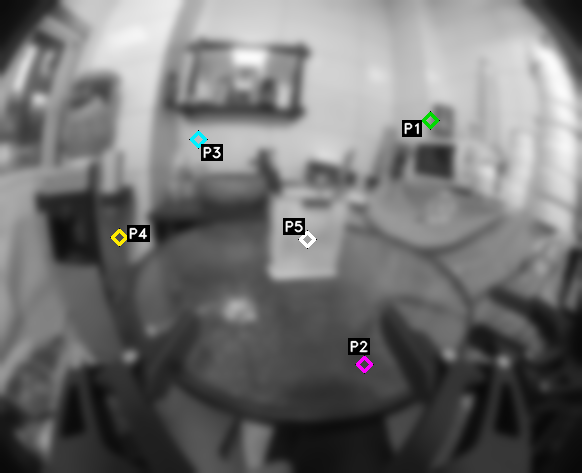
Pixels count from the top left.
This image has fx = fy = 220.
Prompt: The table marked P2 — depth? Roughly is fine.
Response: Roughly 23 cm.

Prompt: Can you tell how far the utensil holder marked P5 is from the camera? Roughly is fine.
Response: Roughly 40 cm.

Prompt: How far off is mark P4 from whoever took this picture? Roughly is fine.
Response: Roughly 83 cm.

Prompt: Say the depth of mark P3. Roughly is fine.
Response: Roughly 118 cm.

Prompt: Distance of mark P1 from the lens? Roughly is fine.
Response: Roughly 102 cm.

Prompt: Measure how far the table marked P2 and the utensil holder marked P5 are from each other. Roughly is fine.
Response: Roughly 24 cm.

